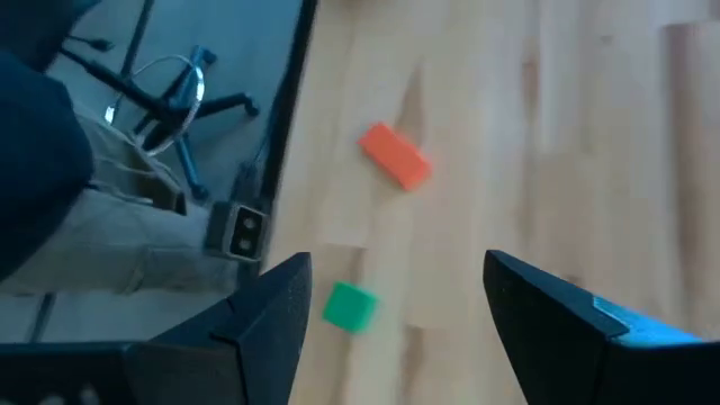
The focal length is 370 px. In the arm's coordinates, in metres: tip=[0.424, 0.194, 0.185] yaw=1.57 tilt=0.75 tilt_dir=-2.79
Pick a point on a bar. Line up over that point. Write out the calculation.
Bar: at (395, 156)
Going straight down, the gripper lands at: (456, 305)
Offset right in the image ≈ -0.039 m
Offset up in the image ≈ 0.122 m
Image right, in the arm's axes = (cos(yaw), sin(yaw)) = (cos(1.57), sin(1.57)) = (0.001, 1.000)
Image up, in the arm's axes = (-sin(yaw), cos(yaw)) = (-1.000, 0.001)
Move = offset right × image right + offset up × image up = -0.039 × (0.001, 1.000) + 0.122 × (-1.000, 0.001) = (-0.122, -0.039) m
Target = tip + move = (0.424, 0.194) + (-0.122, -0.039) = (0.302, 0.155) m
Length of the move = √((-0.122)² + (-0.039)²) = 0.128 m
Lined up before moving (within 0.02 m)? 0.128 ≥ 0.02, so no
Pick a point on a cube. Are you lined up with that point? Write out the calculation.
Cube: at (350, 306)
Going straight down, the gripper lands at: (456, 305)
Offset right in the image ≈ -0.075 m
Offset up in the image ≈ -0.001 m
Image right, in the arm's axes = (cos(yaw), sin(yaw)) = (cos(1.57), sin(1.57)) = (0.001, 1.000)
Image up, in the arm's axes = (-sin(yaw), cos(yaw)) = (-1.000, 0.001)
Move = offset right × image right + offset up × image up = -0.075 × (0.001, 1.000) + (-0.001) × (-1.000, 0.001) = (0.001, -0.075) m
Target = tip + move = (0.424, 0.194) + (0.001, -0.075) = (0.425, 0.119) m
Length of the move = √(0.001² + (-0.075)²) = 0.075 m
Lined up (within 0.02 m)? 0.075 ≥ 0.02, so no
